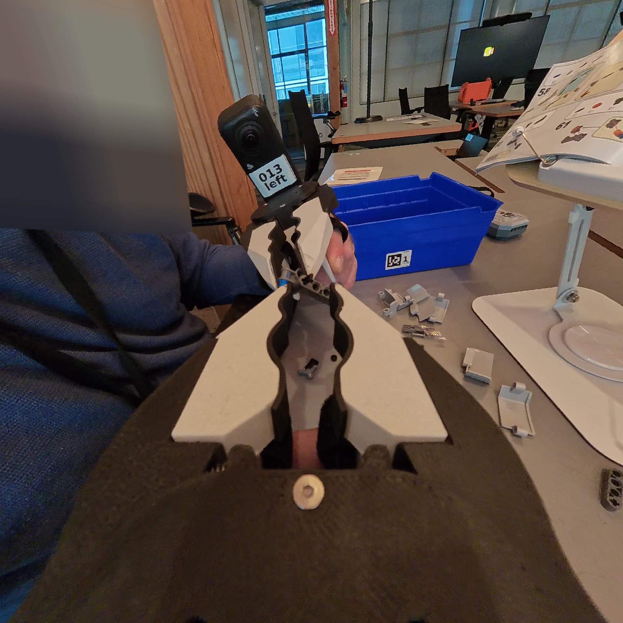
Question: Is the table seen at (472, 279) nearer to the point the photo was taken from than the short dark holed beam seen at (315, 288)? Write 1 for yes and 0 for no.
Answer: 0

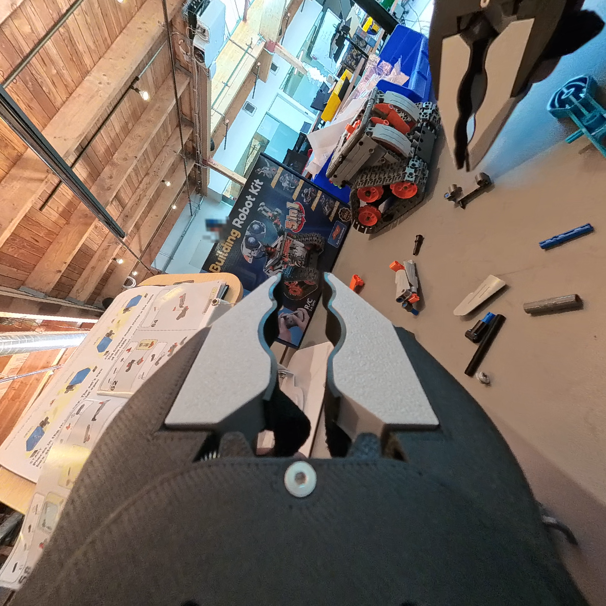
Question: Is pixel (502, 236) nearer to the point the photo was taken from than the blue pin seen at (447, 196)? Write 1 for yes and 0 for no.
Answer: 1

